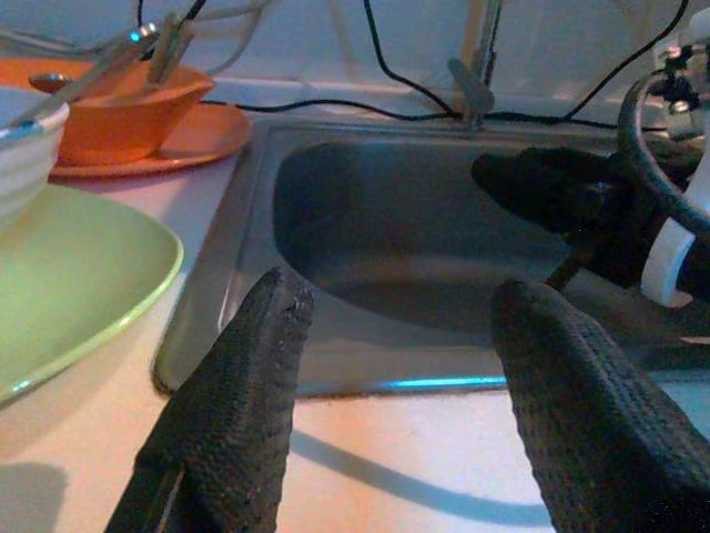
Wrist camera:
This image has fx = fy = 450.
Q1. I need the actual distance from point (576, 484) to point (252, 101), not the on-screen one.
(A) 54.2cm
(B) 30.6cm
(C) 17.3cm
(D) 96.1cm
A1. (A) 54.2cm

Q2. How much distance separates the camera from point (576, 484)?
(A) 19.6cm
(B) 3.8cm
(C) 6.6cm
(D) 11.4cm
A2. (C) 6.6cm

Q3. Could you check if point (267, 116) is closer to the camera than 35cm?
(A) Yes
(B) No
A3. (B) No

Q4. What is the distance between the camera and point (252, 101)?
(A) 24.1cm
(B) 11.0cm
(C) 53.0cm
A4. (C) 53.0cm

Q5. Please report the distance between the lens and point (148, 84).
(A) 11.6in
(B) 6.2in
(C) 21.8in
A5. (A) 11.6in

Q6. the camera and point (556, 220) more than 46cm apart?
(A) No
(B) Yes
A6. (A) No

